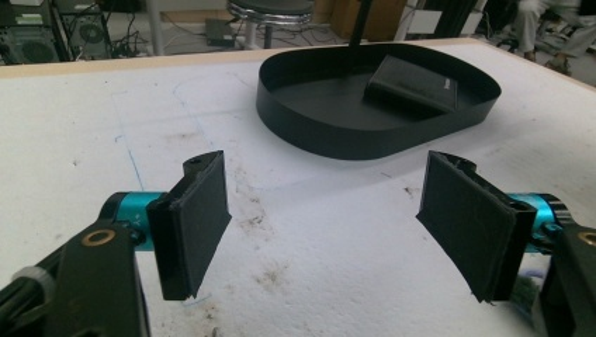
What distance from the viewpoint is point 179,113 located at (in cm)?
26.3

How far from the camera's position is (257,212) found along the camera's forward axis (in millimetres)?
193

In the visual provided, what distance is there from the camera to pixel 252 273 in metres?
0.162

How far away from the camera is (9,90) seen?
25.1 centimetres

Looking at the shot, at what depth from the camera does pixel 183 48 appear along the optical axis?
1.883m

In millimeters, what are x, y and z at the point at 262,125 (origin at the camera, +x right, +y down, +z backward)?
(-32, -38, -267)

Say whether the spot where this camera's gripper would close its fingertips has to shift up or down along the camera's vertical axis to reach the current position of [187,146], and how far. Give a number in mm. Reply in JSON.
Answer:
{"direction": "up", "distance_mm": 24}

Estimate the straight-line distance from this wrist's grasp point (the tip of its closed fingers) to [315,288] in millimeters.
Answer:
73

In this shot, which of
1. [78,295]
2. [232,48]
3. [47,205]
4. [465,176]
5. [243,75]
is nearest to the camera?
[78,295]

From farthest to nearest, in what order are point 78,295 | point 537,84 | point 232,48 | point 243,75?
point 232,48
point 537,84
point 243,75
point 78,295

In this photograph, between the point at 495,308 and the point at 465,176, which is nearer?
the point at 465,176

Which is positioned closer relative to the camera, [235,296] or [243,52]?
[235,296]

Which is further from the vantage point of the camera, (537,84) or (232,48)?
(232,48)

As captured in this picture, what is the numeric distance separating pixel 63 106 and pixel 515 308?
34.7 cm

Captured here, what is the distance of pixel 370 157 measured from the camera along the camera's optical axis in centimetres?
25.1

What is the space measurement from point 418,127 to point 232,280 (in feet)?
0.634

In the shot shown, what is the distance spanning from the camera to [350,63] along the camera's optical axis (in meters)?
0.367

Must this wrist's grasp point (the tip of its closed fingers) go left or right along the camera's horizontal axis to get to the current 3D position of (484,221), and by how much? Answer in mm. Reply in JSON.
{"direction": "right", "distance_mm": 39}

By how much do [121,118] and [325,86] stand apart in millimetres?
206

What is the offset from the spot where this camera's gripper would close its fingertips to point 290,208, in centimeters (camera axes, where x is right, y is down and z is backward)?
(-1.5, 1.9, -8.6)

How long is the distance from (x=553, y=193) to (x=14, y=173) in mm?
399

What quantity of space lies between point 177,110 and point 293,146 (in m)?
0.107

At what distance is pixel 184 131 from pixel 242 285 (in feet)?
0.464

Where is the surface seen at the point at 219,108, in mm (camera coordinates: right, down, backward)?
(-71, -55, -278)

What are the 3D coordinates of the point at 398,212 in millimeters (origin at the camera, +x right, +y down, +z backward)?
(70, 31, -212)

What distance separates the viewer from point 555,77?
51.4 centimetres

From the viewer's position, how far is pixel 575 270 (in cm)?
6.0
